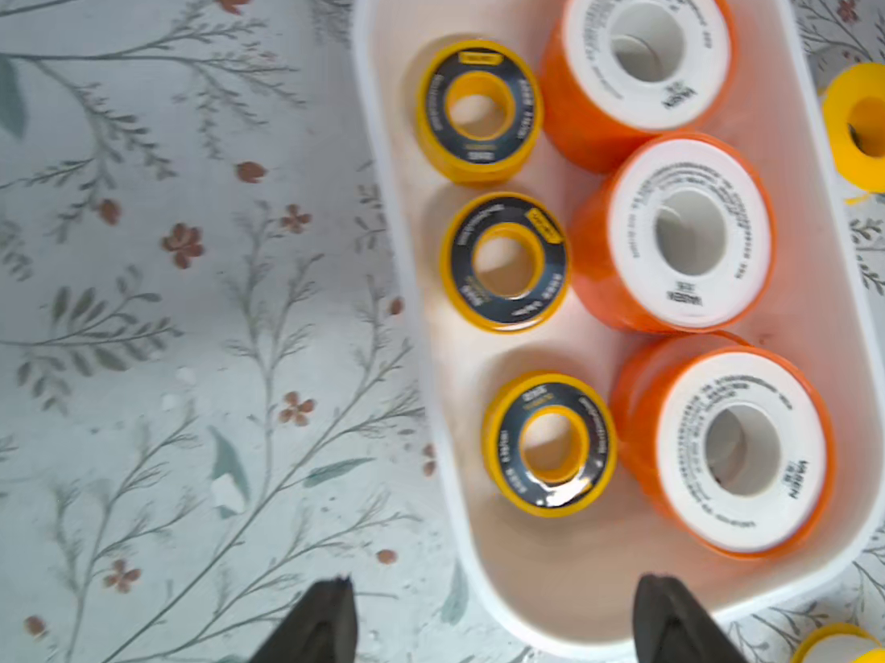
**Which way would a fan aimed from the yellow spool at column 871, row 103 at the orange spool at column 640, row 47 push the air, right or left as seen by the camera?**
Left.

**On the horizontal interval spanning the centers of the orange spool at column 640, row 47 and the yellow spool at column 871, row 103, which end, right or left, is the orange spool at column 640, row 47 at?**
Left.

